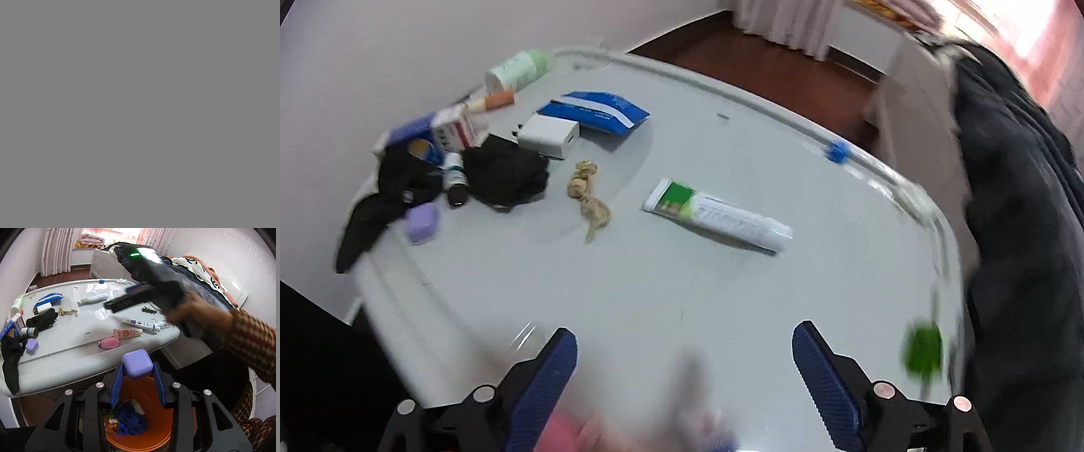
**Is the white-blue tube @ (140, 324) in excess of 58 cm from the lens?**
No.

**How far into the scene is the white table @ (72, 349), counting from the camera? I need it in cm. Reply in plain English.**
Roughly 20.4 cm from the viewpoint.

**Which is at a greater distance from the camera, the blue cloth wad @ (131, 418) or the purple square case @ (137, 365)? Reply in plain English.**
The blue cloth wad is further.

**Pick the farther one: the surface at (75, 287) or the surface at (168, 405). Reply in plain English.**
The surface at (75, 287) is further away.

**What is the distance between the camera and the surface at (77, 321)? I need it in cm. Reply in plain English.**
The camera is 25.7 cm from the surface at (77, 321).

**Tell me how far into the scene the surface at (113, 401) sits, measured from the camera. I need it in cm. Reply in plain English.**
Its depth is about 6.6 cm.

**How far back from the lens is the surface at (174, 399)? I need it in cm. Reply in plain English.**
It's 6.5 cm away.

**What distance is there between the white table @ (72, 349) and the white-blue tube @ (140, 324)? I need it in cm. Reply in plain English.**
~19.5 cm

